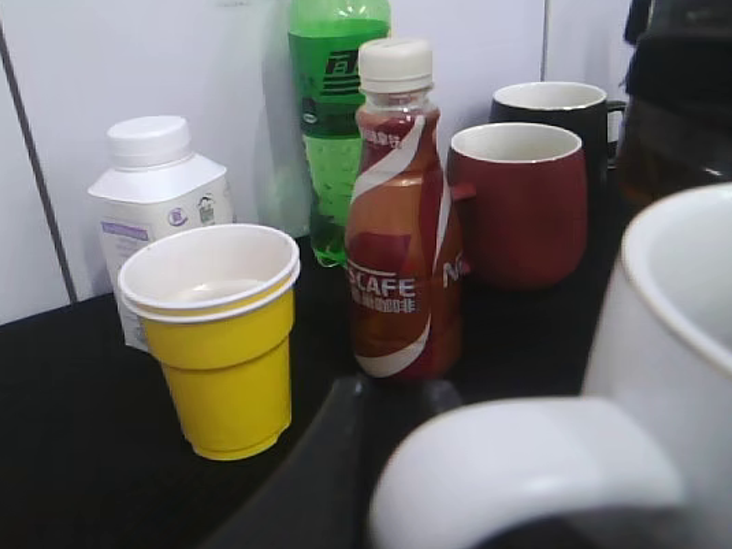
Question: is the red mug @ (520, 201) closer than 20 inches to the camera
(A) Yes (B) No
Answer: A

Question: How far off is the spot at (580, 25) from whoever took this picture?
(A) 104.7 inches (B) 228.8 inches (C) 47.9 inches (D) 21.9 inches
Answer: D

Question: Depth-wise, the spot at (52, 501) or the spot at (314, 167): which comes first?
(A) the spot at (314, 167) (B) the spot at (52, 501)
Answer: B

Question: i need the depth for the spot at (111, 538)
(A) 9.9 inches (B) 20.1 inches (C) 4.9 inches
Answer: A

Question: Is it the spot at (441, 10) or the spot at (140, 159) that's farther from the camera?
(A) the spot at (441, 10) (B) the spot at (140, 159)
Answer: A

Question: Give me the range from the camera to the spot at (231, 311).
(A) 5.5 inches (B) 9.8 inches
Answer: B

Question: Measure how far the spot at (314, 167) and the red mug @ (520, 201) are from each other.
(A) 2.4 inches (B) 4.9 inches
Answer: B

